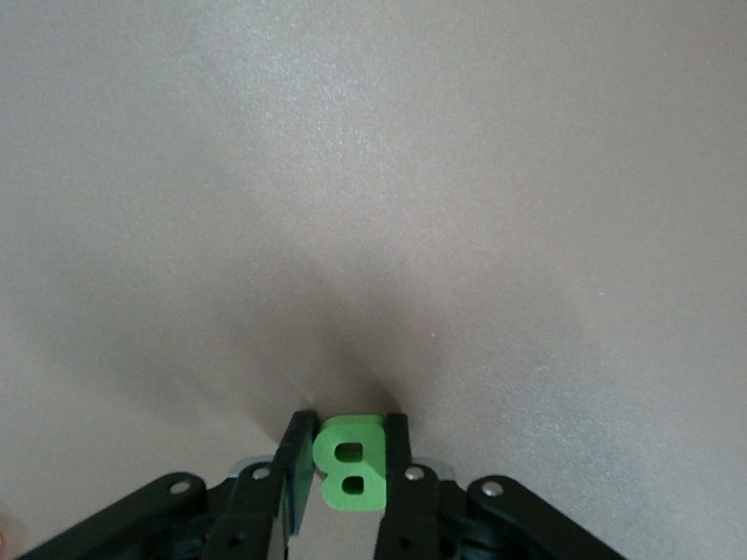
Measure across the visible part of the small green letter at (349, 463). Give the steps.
Physical span ≈ 3.2 cm
Opposite edges: (349, 415), (349, 510)
Span in the image = 510 − 415 = 95 px
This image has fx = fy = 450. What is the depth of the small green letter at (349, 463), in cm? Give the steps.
Distance from the camera = focal length × physical span ÷ span in the image = 450 × 3.2 ÷ 95 = 15.2 cm
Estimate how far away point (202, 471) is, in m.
0.163
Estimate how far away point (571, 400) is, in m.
0.157
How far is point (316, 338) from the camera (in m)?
0.157
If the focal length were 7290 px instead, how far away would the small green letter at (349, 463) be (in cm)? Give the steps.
Distance from the camera = focal length × physical span ÷ span in the image = 7290 × 3.2 ÷ 95 = 245.6 cm
